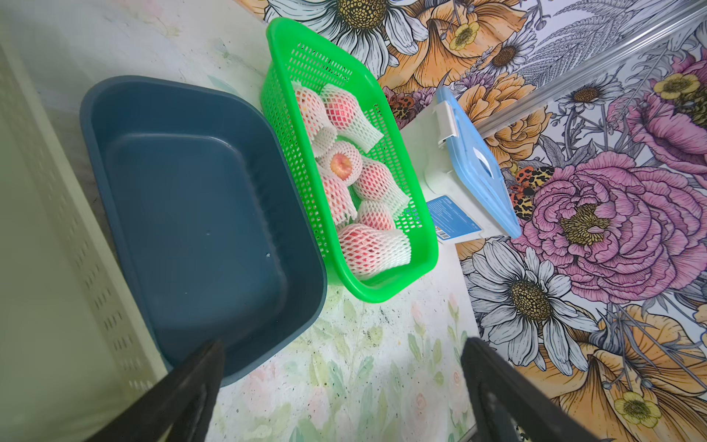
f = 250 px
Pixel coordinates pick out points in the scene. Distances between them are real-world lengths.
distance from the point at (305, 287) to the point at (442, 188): 32.9cm
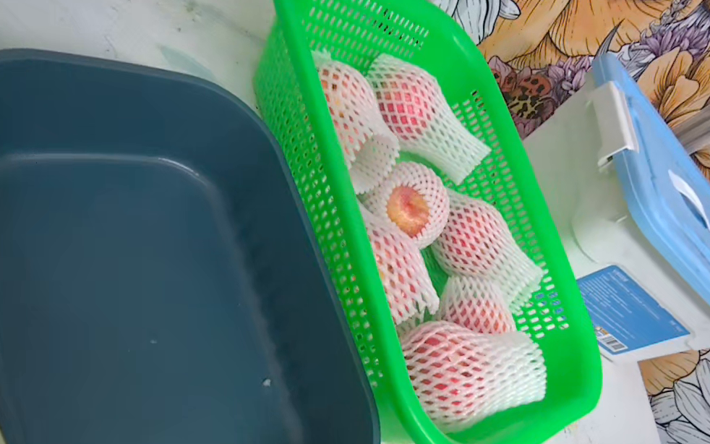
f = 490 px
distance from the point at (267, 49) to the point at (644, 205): 33.3cm
